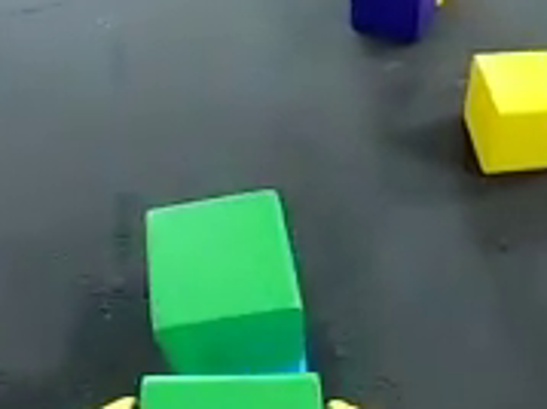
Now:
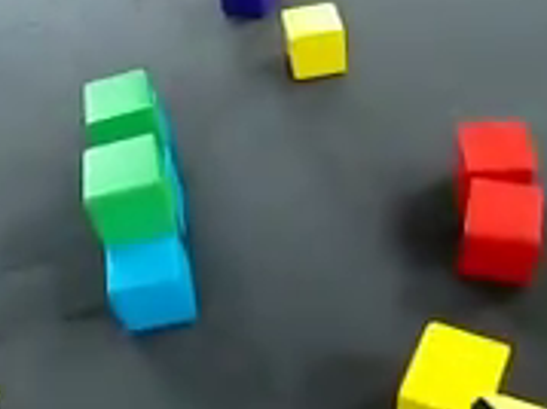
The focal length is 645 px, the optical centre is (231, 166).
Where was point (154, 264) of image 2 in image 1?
out of view
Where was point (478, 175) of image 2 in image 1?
out of view
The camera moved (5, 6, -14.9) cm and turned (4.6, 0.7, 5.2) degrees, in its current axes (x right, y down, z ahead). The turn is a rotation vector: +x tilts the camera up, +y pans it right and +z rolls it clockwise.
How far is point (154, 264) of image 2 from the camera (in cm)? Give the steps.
In image 1: out of view, so can't triangulate
Estimated depth ≈ 25.0 cm
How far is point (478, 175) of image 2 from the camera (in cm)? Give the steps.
In image 1: out of view, so can't triangulate
Estimated depth ≈ 25.6 cm
